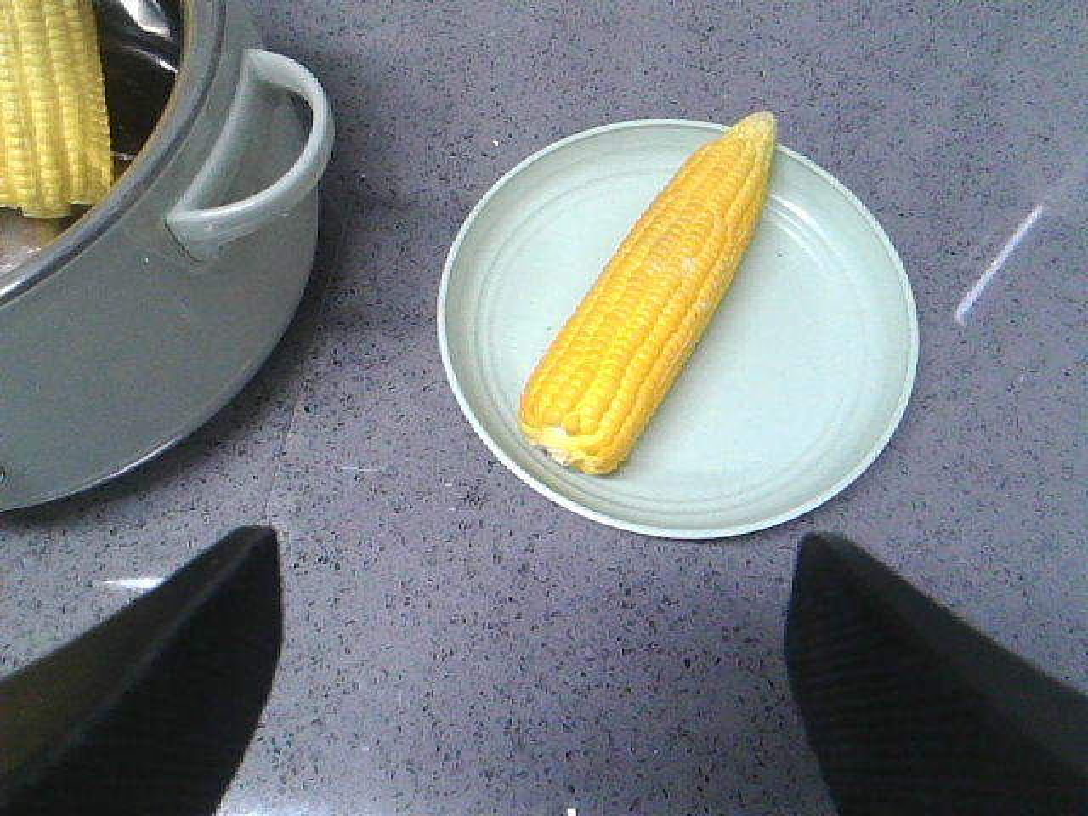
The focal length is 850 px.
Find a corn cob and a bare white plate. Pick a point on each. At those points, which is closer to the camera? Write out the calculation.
Corn cob: pixel (595, 391), depth ≈ 30.7 cm
Bare white plate: pixel (787, 400), depth ≈ 35.0 cm
Compare the depths: 30.7 < 35.0
Answer: corn cob
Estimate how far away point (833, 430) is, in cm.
33.9
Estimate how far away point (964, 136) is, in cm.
42.2
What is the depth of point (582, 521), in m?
0.339
